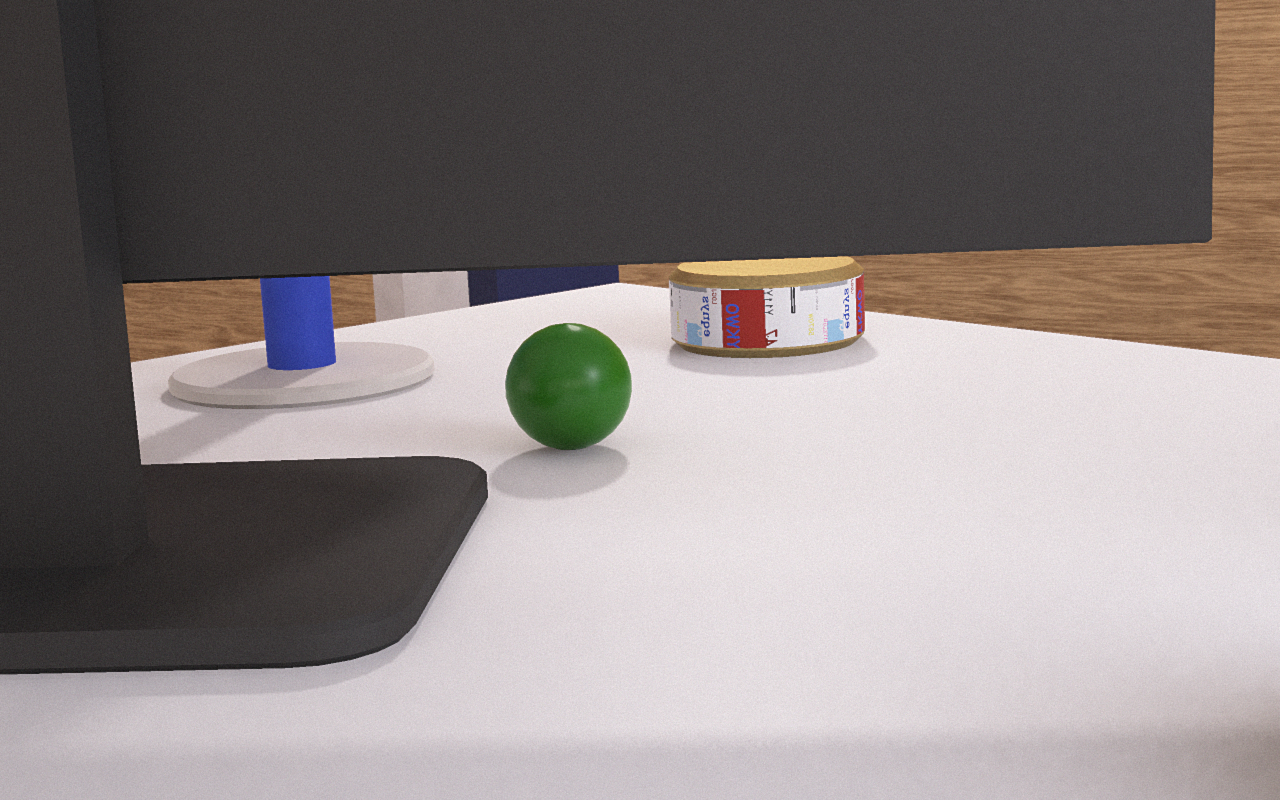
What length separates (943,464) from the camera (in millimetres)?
578

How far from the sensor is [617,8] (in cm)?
46.2

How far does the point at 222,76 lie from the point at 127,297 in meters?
4.356

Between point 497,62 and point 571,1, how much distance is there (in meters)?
0.024

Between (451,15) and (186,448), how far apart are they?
0.811ft

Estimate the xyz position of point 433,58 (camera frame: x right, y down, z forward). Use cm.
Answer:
(-5.2, -8.7, 46.8)

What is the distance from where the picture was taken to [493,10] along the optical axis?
1.523 ft

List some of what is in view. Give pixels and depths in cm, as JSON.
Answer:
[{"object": "can", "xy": [767, 306], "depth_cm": 76.5}]

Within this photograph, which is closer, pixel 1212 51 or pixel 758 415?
pixel 1212 51

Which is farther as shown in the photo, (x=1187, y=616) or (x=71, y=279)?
(x=71, y=279)

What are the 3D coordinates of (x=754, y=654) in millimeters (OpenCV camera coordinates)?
(26, 57, 414)

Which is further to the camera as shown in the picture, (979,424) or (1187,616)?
(979,424)

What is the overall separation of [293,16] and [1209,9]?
0.229m

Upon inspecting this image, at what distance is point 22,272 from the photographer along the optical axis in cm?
45.9

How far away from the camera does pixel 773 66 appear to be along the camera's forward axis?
463mm

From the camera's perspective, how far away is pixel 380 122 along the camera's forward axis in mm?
472

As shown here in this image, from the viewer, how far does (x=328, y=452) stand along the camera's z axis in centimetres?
63.6

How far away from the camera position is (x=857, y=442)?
0.614 meters
